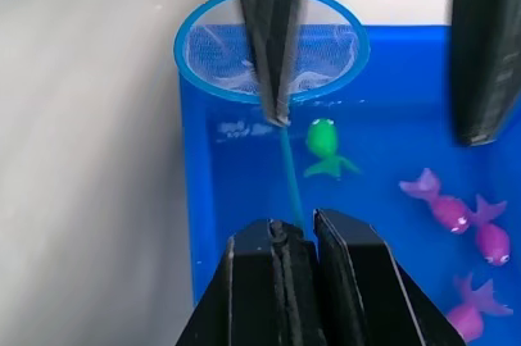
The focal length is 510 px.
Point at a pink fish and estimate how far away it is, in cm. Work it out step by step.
Position in the image: (451, 210)
Opposite edges: (417, 181), (466, 229)
Apparent size = sqrt((466 - 417)^2 + (229 - 181)^2) = 69 px
Physical size ≈ 3.5 cm
Distance from the camera = focal length * physical size / apparent size = 510 * 3.5 / 69 = 25.9 cm
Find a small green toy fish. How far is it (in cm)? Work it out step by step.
Position in the image: (322, 137)
Opposite edges: (332, 174), (334, 123)
Apparent size = sqrt((334 - 332)^2 + (174 - 123)^2) = 51 px
Physical size ≈ 2.8 cm
Distance from the camera = focal length * physical size / apparent size = 510 * 2.8 / 51 = 28.0 cm
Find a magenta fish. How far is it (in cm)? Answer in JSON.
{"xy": [490, 238], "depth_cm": 25.5}
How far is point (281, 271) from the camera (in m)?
0.073
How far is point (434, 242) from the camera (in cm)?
25.8
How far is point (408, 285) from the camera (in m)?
0.069
